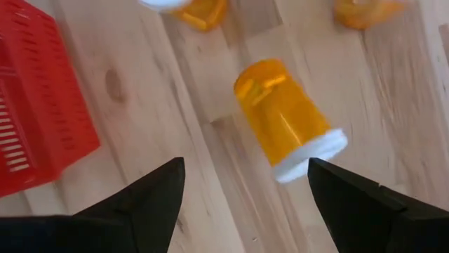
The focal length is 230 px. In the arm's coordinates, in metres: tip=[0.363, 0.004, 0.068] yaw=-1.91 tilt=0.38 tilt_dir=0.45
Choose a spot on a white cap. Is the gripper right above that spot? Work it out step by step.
White cap: at (323, 147)
Where the gripper would land: (266, 142)
Offset right in the picture: about 0.036 m
Offset up in the picture: about 0.006 m (measured in the arm's xy plane; from this camera angle, the point appears below the landing spot)
Picture right, in the arm's axes = (cos(yaw), sin(yaw)) = (cos(-1.91), sin(-1.91)) = (-0.333, -0.943)
Picture up, in the arm's axes = (-sin(yaw), cos(yaw)) = (0.943, -0.333)
Move = offset right * picture right + offset up * picture up = 0.036 * (-0.333, -0.943) + 0.006 * (0.943, -0.333) = (-0.006, -0.036) m
New position = tip + move = (0.363, 0.004) + (-0.006, -0.036) = (0.357, -0.032) m
Length of the move = sqrt((-0.006)^2 + (-0.036)^2) = 0.036 m
Lined up (within 0.02 m)? 0.036 >= 0.02, so no
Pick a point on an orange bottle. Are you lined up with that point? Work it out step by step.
Orange bottle: at (297, 136)
Where the gripper would land: (266, 142)
Offset right in the picture: about 0.022 m
Offset up in the picture: about 0.012 m
Picture right, in the arm's axes = (cos(yaw), sin(yaw)) = (cos(-1.91), sin(-1.91)) = (-0.333, -0.943)
Picture up, in the arm's axes = (-sin(yaw), cos(yaw)) = (0.943, -0.333)
Move = offset right * picture right + offset up * picture up = 0.022 * (-0.333, -0.943) + 0.012 * (0.943, -0.333) = (0.004, -0.025) m
New position = tip + move = (0.363, 0.004) + (0.004, -0.025) = (0.367, -0.021) m
Length of the move = sqrt(0.004^2 + (-0.025)^2) = 0.025 m
Lined up (within 0.02 m)? 0.025 >= 0.02, so no
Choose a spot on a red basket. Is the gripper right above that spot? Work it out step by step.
Red basket: at (49, 137)
Where the gripper would land: (266, 142)
Offset right in the picture: about -0.146 m
Offset up in the picture: about 0.007 m
Picture right, in the arm's axes = (cos(yaw), sin(yaw)) = (cos(-1.91), sin(-1.91)) = (-0.333, -0.943)
Picture up, in the arm's axes = (-sin(yaw), cos(yaw)) = (0.943, -0.333)
Move = offset right * picture right + offset up * picture up = -0.146 * (-0.333, -0.943) + 0.007 * (0.943, -0.333) = (0.055, 0.135) m
New position = tip + move = (0.363, 0.004) + (0.055, 0.135) = (0.418, 0.139) m
Length of the move = sqrt(0.055^2 + 0.135^2) = 0.146 m
Lined up (within 0.02 m)? 0.146 >= 0.02, so no
